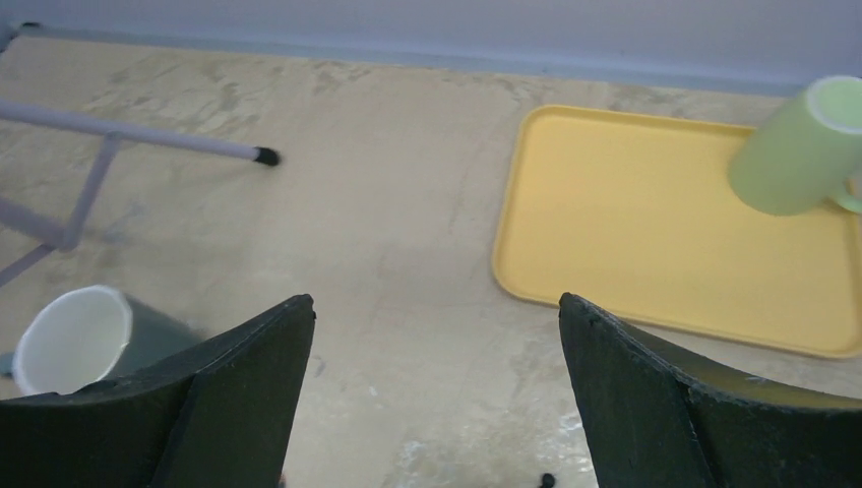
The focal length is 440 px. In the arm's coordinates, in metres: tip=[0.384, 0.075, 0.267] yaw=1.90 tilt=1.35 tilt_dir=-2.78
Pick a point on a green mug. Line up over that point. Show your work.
Green mug: at (797, 146)
Spot straight below the gripper: (472, 434)
Offset right in the picture ≈ 0.267 m
Offset up in the picture ≈ 0.190 m
Picture right, in the arm's axes = (cos(yaw), sin(yaw)) = (cos(1.90), sin(1.90)) = (-0.323, 0.946)
Picture up, in the arm's axes = (-sin(yaw), cos(yaw)) = (-0.946, -0.323)
Move = offset right × picture right + offset up × picture up = 0.267 × (-0.323, 0.946) + 0.190 × (-0.946, -0.323) = (-0.266, 0.191) m
New position = tip + move = (0.384, 0.075) + (-0.266, 0.191) = (0.118, 0.266) m
Distance to move = √((-0.266)² + 0.191²) = 0.327 m
Lined up to begin with (within 0.02 m)? 0.327 ≥ 0.02, so no
